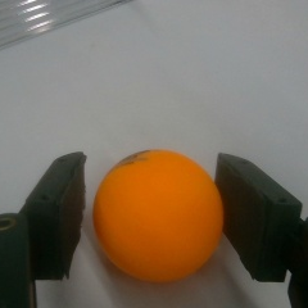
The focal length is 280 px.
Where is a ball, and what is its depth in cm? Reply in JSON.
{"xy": [158, 215], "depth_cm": 6.9}
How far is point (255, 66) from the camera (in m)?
0.161
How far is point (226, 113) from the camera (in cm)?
14.2
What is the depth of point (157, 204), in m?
0.068
